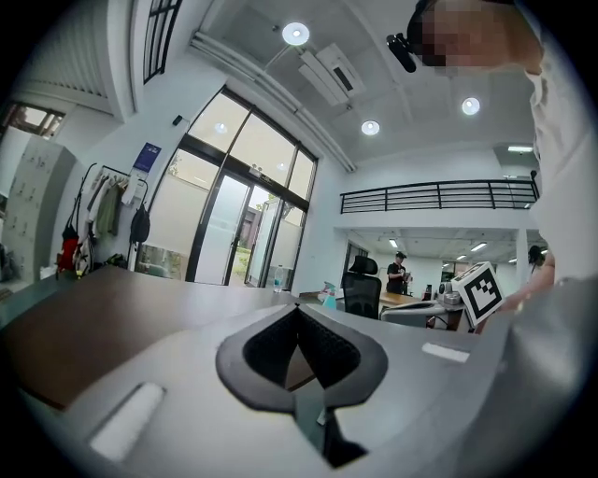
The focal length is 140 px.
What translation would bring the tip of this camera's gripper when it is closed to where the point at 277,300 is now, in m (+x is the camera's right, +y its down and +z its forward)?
(-0.151, 0.361, 0.738)

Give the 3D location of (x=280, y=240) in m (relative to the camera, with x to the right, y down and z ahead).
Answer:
(-0.478, 0.124, 3.569)

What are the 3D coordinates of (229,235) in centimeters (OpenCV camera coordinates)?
(-142.0, 0.4, 268.6)

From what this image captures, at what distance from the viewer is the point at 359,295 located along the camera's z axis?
1.309 m

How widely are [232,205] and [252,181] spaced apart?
2.378 ft

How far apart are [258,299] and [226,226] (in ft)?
7.537

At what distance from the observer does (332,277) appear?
4860 millimetres

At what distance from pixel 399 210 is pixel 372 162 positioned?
2.190m

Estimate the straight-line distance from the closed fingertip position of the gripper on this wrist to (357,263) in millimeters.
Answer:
1381

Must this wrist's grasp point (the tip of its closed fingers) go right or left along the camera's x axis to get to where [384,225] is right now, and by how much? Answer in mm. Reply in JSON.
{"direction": "right", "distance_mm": 2466}

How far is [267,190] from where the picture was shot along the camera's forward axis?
10.651 feet

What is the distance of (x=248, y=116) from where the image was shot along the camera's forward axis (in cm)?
267.7

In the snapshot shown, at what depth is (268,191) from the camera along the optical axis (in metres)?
3.274

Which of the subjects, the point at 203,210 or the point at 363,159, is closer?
the point at 203,210

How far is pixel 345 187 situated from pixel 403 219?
2.477 meters

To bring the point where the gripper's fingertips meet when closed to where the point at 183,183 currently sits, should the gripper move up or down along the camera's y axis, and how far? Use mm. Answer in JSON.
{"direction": "up", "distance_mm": 979}

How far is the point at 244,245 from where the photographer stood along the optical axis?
3.347 metres

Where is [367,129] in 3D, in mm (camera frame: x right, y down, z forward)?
(1973, -3087, 3280)

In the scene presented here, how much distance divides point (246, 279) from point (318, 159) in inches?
174.67

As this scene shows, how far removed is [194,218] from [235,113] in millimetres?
2586

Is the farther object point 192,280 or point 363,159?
point 363,159

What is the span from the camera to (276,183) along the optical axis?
331.7 cm

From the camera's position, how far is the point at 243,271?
11.070 ft

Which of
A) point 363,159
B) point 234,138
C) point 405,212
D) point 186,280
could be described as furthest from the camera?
point 363,159

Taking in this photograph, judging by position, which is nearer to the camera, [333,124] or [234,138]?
[234,138]

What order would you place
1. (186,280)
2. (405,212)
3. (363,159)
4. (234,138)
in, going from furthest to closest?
(363,159), (405,212), (234,138), (186,280)

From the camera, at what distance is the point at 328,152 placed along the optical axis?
14.409 feet
